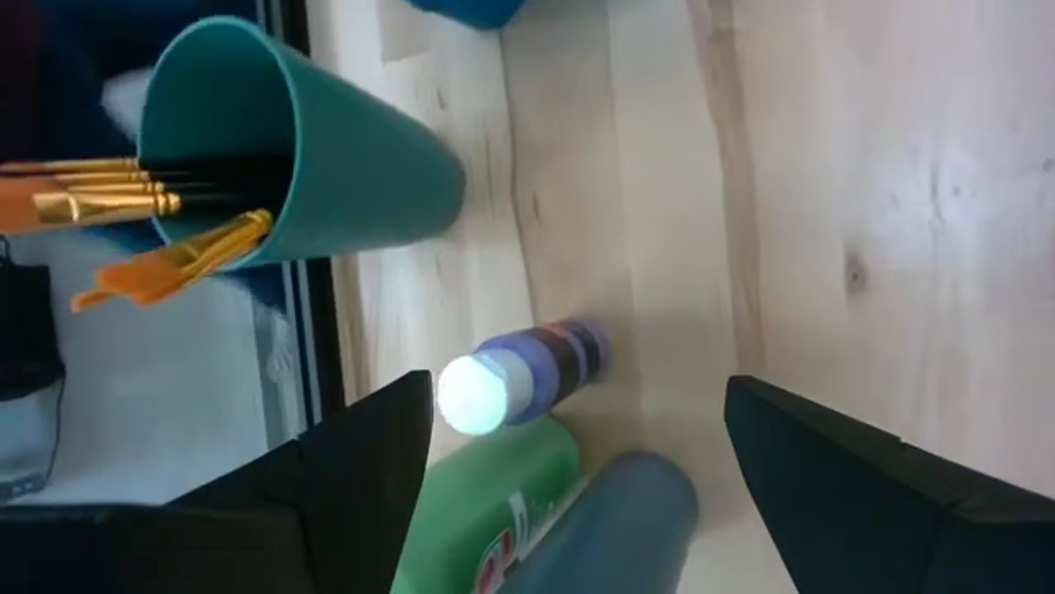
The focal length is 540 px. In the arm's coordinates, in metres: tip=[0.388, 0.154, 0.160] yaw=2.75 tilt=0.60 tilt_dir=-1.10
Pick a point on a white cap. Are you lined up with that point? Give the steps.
White cap: at (526, 378)
Going straight down, the gripper lands at: (706, 353)
Offset right in the picture ≈ -0.045 m
Offset up in the picture ≈ -0.004 m
Picture right, in the arm's axes = (cos(yaw), sin(yaw)) = (cos(2.75), sin(2.75)) = (-0.924, 0.382)
Picture up, in the arm's axes = (-sin(yaw), cos(yaw)) = (-0.382, -0.924)
Move = offset right * picture right + offset up * picture up = -0.045 * (-0.924, 0.382) + (-0.004) * (-0.382, -0.924) = (0.043, -0.013) m
Target = tip + move = (0.388, 0.154) + (0.043, -0.013) = (0.431, 0.141) m
Distance to move = sqrt(0.043^2 + (-0.013)^2) = 0.045 m
Lined up (within 0.02 m)? 0.045 >= 0.02, so no
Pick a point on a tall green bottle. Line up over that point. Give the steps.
Tall green bottle: at (493, 520)
Going straight down, the gripper lands at: (706, 353)
Offset right in the picture ≈ -0.059 m
Offset up in the picture ≈ -0.055 m
Picture right, in the arm's axes = (cos(yaw), sin(yaw)) = (cos(2.75), sin(2.75)) = (-0.924, 0.382)
Picture up, in the arm's axes = (-sin(yaw), cos(yaw)) = (-0.382, -0.924)
Move = offset right * picture right + offset up * picture up = -0.059 * (-0.924, 0.382) + (-0.055) * (-0.382, -0.924) = (0.076, 0.028) m
Target = tip + move = (0.388, 0.154) + (0.076, 0.028) = (0.464, 0.182) m
Distance to move = sqrt(0.076^2 + 0.028^2) = 0.081 m
Lined up already (within 0.02 m)? 0.081 >= 0.02, so no
